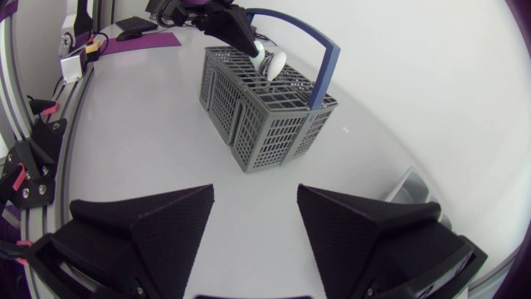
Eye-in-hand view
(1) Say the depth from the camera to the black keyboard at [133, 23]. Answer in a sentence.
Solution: It's about 75.1cm away.
